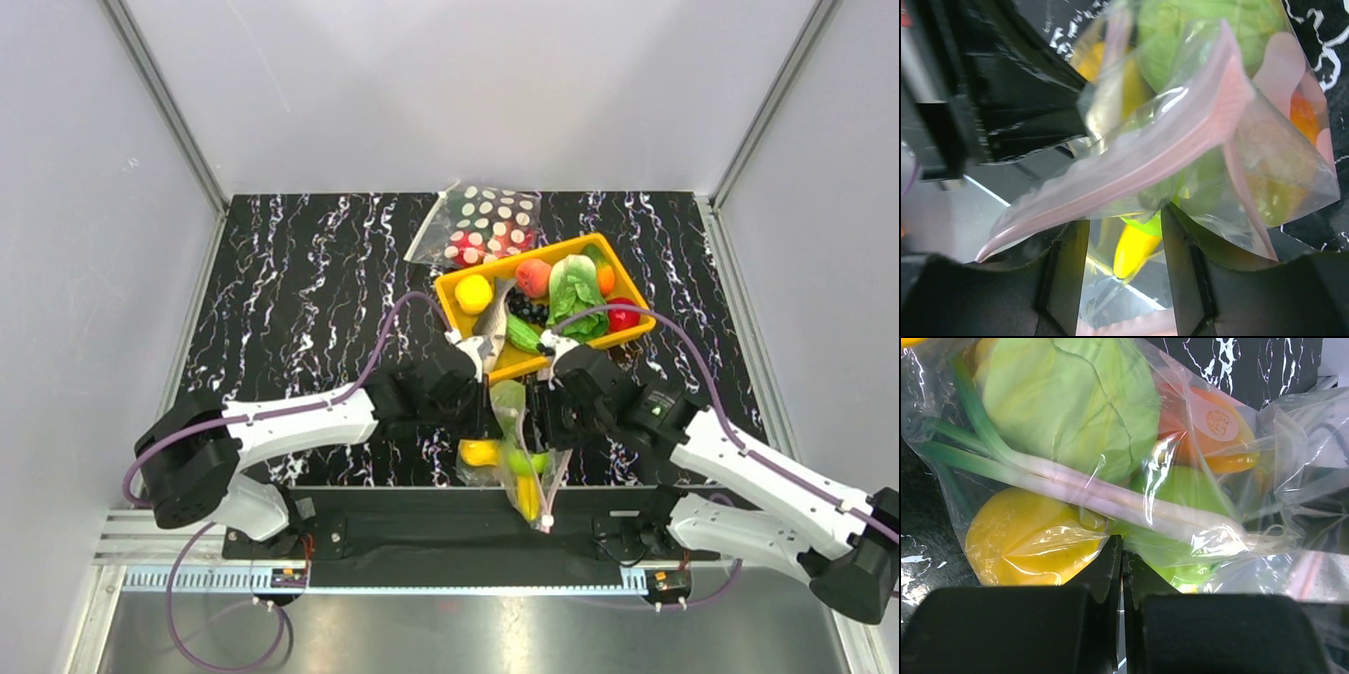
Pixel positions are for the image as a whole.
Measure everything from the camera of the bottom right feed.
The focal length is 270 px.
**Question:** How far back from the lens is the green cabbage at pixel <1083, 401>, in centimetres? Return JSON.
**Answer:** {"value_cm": 12.9}

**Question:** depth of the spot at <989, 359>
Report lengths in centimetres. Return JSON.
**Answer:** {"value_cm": 12.3}

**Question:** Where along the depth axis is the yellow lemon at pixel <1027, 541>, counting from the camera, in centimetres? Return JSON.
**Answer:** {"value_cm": 13.5}

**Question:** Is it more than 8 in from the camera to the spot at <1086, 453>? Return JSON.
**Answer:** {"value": false}

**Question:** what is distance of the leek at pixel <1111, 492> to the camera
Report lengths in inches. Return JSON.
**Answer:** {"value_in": 4.6}

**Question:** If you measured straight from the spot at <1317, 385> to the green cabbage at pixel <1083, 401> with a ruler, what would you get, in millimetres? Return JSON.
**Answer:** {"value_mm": 508}

